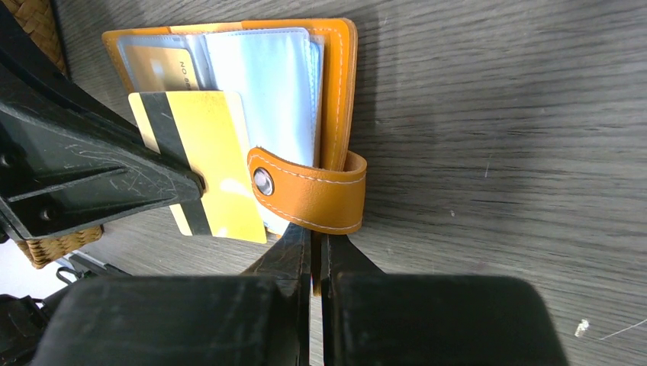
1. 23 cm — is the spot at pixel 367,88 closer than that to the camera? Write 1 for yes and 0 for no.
1
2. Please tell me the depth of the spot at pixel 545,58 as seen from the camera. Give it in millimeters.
82 mm.
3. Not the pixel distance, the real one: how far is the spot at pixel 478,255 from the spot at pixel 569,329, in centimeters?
3.7 cm.
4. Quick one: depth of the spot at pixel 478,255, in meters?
0.116 m.
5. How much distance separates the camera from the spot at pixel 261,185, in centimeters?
11.2 cm.
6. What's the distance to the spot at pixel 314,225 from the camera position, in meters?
0.107 m.
